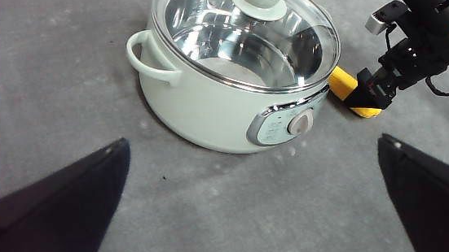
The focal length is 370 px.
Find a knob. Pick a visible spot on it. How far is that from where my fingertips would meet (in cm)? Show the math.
Where the fingertips would meet: at (254, 148), depth: about 13.3 cm
Knob: at (301, 122), depth: about 42.9 cm
Ahead = object depth - fingertip depth = 42.9 - 13.3 = 29.6 cm
Right of the fingertips: about 5.5 cm
Down from the fingertips: about 3.0 cm
Total distance = sqrt(ahead^2 + right^2 + down^2) = sqrt(29.6^2 + 5.5^2 + 3.0^2) = 30.3 cm
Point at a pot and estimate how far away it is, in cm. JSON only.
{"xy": [236, 63], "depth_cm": 57.6}
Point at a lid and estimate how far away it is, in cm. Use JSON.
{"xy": [235, 22], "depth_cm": 53.0}
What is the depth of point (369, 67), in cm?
71.1
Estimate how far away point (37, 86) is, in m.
0.464
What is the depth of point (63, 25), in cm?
54.9
